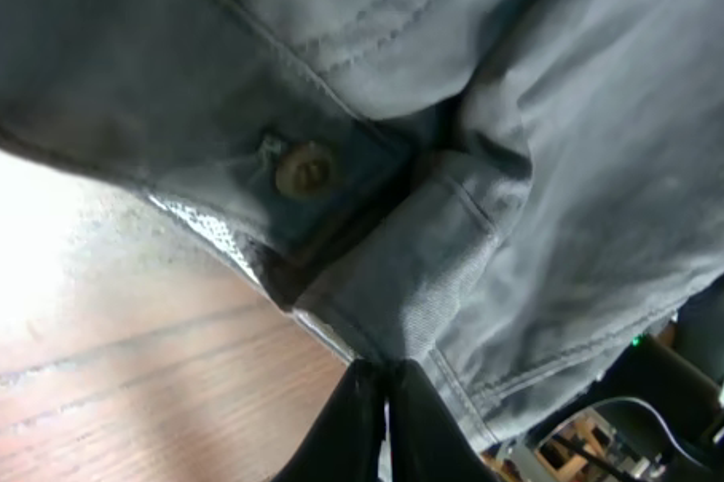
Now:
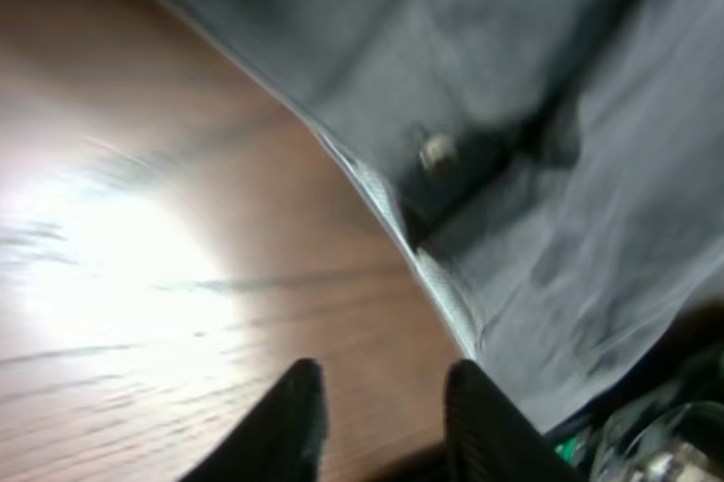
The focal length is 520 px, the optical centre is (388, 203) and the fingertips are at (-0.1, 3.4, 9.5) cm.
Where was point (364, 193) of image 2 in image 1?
[199, 238]
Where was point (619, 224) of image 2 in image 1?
[552, 223]
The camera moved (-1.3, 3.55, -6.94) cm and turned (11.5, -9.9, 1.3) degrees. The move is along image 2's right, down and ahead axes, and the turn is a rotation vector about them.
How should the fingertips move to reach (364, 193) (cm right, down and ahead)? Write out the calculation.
In image 1: (199, 238)
Lens distortion: small
With the camera's turn undone = (199, 238) rotated by (-11.5, 9.9, -1.3) degrees = (293, 345)
Parallax in y = 345 - 193 = 152 px
Pixels from centre = 345 - 203 = 142 px
Depth = (focal length × move down - pixels from centre × move ahead) / parallax = (520 × 3.55 - 142 × (-6.94)) / 152 = (1846 - (-985.48)) / 152 = 2831.48 / 152 = 18.6 cm
Right of the camera = (x - centre x) × depth / focal length = (364 - 388) × 18.6 / 520 = -0.9 cm
Down from the camera = (y - centre y) × depth / focal length = (193 - 203) × 18.6 / 520 = -0.4 cm
From the fingertips = (right, down, depth) - fingertips = (-0.9, -0.4, 18.6) - (-0.1, 3.4, 9.5) = (-0.8, -3.8, 9.1) cm
Between the fingers? no
